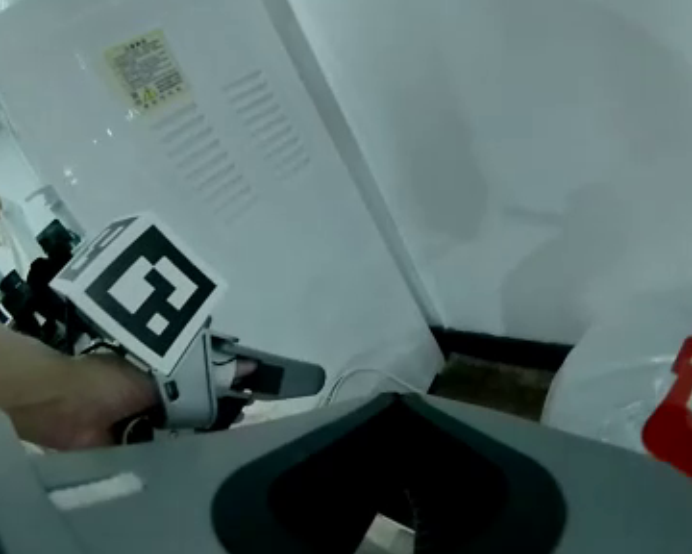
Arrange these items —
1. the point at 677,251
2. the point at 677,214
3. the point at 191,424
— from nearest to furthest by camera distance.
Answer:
the point at 191,424 < the point at 677,214 < the point at 677,251

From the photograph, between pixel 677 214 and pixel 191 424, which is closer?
pixel 191 424

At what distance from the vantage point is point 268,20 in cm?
25.8

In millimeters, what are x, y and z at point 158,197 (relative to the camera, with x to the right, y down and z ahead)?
(-168, -67, 240)

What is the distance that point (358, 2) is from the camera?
0.226m

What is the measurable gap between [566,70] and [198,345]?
339mm

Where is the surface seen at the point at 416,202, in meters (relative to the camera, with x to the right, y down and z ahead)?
(0.096, -0.104, 0.388)

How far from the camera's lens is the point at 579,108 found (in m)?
0.181

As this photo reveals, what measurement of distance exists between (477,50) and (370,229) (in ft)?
0.865

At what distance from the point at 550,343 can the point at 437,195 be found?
34.9 cm

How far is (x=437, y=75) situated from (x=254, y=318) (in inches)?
12.62

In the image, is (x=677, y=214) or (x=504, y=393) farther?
(x=504, y=393)

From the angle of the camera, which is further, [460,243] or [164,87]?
[460,243]

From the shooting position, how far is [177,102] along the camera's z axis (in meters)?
0.229

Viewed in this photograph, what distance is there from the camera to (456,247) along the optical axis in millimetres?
405

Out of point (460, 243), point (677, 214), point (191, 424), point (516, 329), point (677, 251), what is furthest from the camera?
point (516, 329)

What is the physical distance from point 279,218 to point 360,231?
0.401 ft

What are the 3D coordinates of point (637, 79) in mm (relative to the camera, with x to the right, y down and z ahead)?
(229, -163, 131)

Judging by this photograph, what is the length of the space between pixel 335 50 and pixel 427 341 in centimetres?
51.6

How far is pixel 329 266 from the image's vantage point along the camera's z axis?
0.378 m

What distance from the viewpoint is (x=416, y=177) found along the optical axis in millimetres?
356

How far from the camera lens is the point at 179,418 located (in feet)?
0.478

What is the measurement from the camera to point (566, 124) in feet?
0.653
